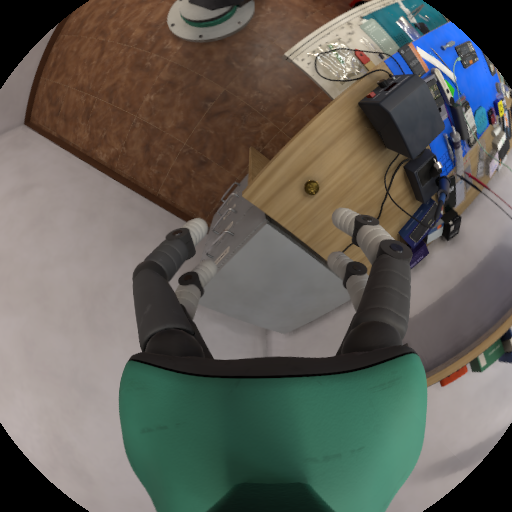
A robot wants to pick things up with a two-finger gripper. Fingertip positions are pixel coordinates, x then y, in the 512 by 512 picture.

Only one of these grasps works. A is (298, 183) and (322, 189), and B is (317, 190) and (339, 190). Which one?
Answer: A

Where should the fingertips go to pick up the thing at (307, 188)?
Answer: [[301, 192], [320, 179]]

